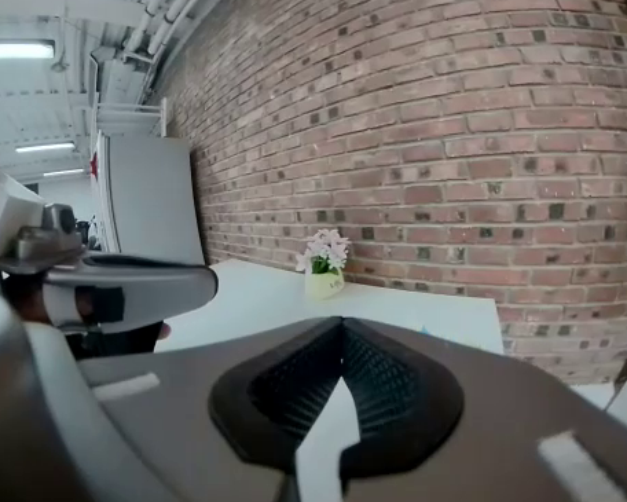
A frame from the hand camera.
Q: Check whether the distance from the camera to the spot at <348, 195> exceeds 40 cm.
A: Yes.
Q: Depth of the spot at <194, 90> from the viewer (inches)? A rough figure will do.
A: 43 in.
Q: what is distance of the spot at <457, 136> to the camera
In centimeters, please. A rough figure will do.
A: 39 cm.
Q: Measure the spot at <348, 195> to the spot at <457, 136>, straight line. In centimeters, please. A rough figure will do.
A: 36 cm.
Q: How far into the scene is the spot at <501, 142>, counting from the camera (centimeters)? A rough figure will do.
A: 33 cm.
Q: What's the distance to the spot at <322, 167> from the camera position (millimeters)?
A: 663 mm.
